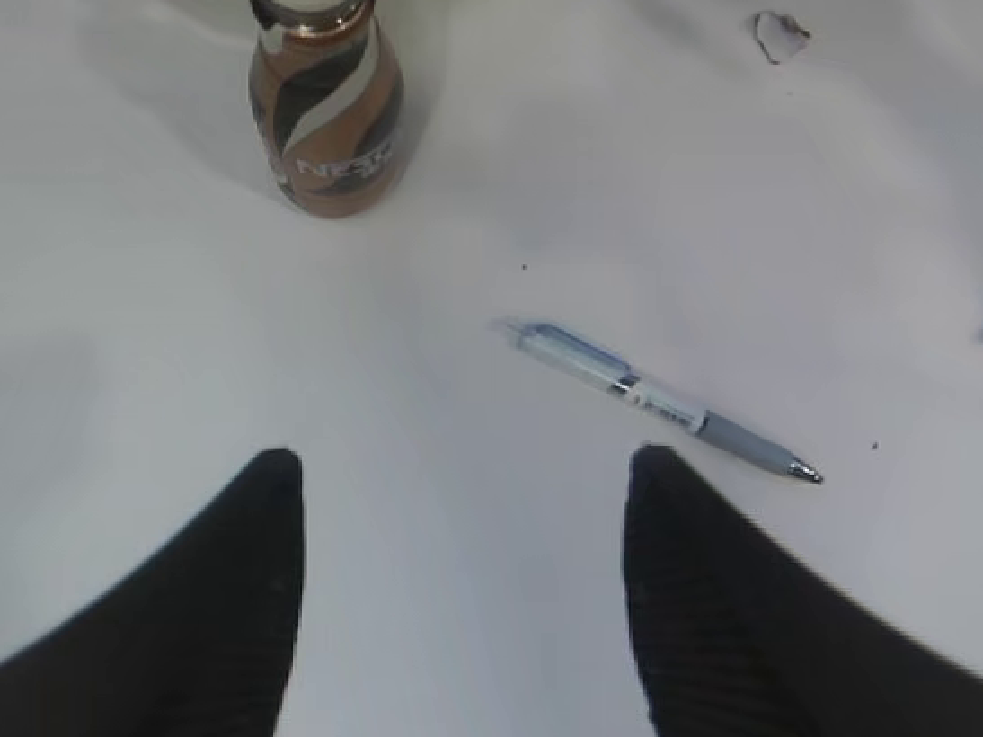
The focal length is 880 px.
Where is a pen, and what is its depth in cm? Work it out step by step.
Position in the image: (550, 344)
Edges: (509, 324), (821, 480)
Span in the image = √((821 - 509)² + (480 - 324)²) = 349 px
Real span ≈ 14.6 cm
Distance = focal length · real span / span in the image = 880 · 14.6 / 349 = 36.8 cm
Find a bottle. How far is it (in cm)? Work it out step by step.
Position in the image: (327, 90)
Edges: (252, 65), (380, 30)
Span in the image = √((380 - 252)² + (65 - 30)²) = 133 px
Real span ≈ 4.5 cm
Distance = focal length · real span / span in the image = 880 · 4.5 / 133 = 29.8 cm
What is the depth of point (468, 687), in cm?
34.7
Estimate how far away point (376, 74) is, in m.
0.299
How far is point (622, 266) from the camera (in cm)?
39.6
